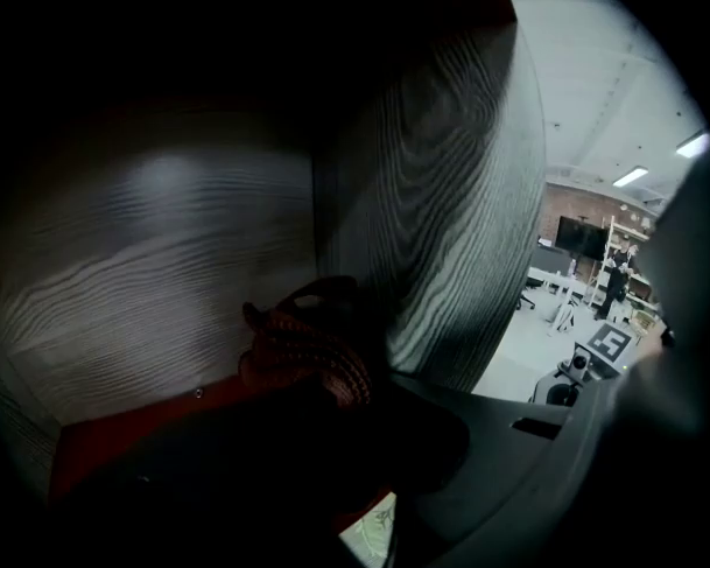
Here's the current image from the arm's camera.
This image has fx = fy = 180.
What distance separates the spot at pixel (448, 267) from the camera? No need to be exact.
~7 centimeters.
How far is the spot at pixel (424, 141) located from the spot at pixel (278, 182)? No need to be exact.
~9 centimeters.
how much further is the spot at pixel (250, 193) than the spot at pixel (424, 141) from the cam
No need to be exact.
~3 centimeters.
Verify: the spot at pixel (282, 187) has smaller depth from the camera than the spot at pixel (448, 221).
No.
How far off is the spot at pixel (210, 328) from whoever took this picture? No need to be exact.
~10 centimeters.
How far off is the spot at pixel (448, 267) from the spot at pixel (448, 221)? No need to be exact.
~2 centimeters.
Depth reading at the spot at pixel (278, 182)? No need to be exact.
~10 centimeters.
